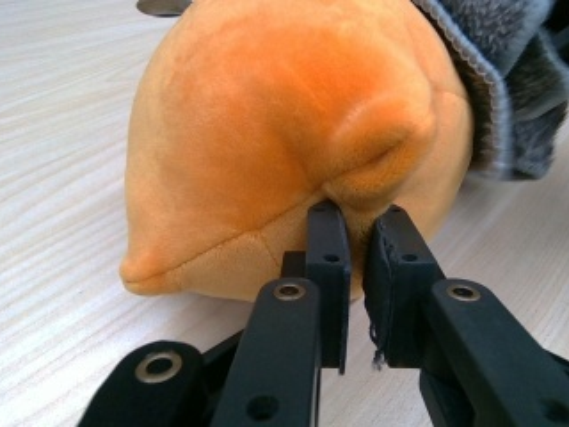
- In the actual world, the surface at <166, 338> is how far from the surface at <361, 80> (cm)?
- About 12.5 cm.
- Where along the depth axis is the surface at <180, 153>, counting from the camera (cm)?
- Roughly 10.3 cm from the viewpoint.
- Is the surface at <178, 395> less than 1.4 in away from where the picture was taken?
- no
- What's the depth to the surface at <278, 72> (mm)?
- 90 mm from the camera.
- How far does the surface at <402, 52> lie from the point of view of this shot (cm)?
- The surface at <402, 52> sits about 8.8 cm away.
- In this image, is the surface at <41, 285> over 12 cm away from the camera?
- yes
